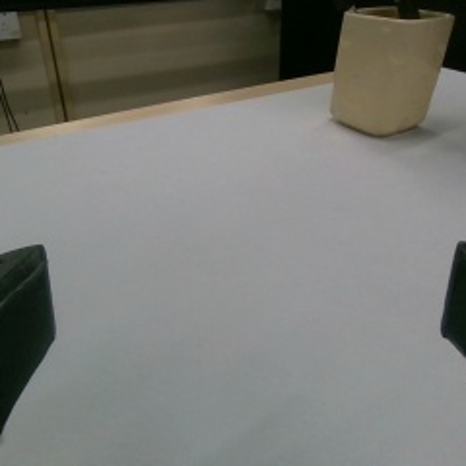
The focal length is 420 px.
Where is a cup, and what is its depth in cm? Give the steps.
Pixel: (389, 47)
Opposite edges: (337, 60), (436, 79)
Size in pixels = √((436 − 337)² + (79 − 60)²) = 101 px
Actual size ≈ 9.6 cm
Distance from the camera = focal length × actual size ÷ size in pixels = 420 × 9.6 ÷ 101 = 39.9 cm
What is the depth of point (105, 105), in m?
1.579
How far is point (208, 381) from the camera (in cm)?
19.1
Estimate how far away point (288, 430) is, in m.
0.172
